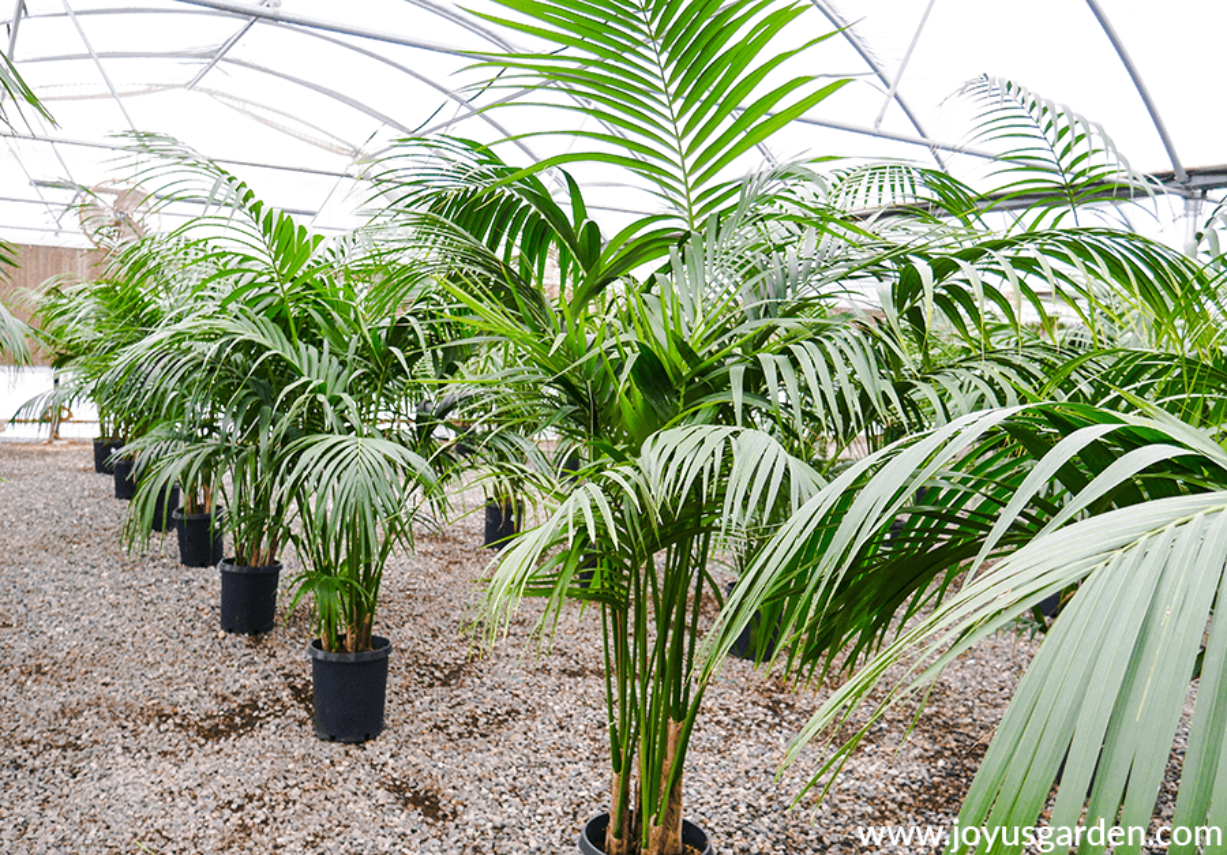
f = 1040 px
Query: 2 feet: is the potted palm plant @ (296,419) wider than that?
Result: yes
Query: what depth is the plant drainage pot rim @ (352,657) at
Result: 11 feet or so.
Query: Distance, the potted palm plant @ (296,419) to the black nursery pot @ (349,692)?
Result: I'd say 3 feet.
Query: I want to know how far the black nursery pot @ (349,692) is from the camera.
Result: 11 feet, roughly.
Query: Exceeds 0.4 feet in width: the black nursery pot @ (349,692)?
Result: yes
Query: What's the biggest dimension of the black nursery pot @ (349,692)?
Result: around 1 foot
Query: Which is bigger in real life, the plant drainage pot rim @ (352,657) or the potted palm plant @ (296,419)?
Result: The potted palm plant, at its longest.
